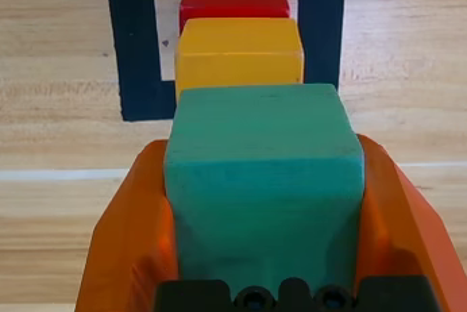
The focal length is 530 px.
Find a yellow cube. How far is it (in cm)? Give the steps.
Location: (238, 57)
Endpoints: (175, 63), (300, 41)
Size in pixels = sqrt((300 - 175)^2 + (63 - 41)^2) = 127 px
Physical size ≈ 3.9 cm
Depth = focal length * physical size / size in pixels = 530 * 3.9 / 127 = 16.3 cm
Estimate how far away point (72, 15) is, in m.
0.233
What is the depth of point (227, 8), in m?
0.192
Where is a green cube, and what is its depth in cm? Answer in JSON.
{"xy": [263, 162], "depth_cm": 11.0}
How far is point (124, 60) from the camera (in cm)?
24.2
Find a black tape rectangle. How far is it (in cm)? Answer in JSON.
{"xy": [123, 3], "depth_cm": 23.0}
